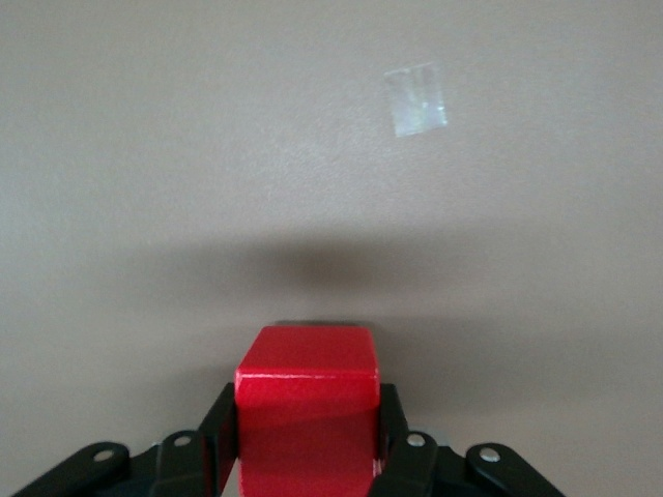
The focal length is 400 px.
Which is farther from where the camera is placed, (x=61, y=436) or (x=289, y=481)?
(x=61, y=436)

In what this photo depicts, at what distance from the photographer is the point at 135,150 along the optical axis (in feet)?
0.597

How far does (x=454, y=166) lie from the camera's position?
183 mm

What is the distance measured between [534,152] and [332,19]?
109mm

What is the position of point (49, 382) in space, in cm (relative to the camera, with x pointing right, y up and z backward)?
(-14.0, -6.4, -19.5)

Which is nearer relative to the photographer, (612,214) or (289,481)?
(289,481)

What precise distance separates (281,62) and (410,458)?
0.533 feet

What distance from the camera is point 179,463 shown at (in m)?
0.103

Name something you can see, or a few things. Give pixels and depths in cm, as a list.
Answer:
- red block (309, 385): 13.2 cm

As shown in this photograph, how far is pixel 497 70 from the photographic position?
178 millimetres

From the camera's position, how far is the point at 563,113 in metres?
0.180

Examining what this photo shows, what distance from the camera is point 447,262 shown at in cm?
18.8

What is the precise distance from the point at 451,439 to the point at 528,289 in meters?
0.083

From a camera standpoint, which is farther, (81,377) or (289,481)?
(81,377)

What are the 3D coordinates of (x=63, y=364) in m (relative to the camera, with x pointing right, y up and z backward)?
(-0.132, -0.055, -0.194)

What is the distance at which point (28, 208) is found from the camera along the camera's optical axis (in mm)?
185

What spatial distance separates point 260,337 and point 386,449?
0.225 feet

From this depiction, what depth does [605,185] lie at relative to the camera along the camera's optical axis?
0.603 feet
